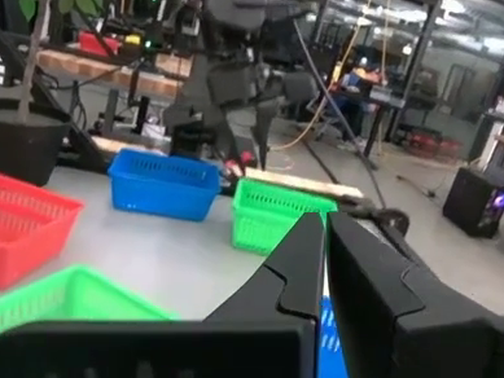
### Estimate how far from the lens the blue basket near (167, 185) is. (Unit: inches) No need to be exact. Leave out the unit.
25

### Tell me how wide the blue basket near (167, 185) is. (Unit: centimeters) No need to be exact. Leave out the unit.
16

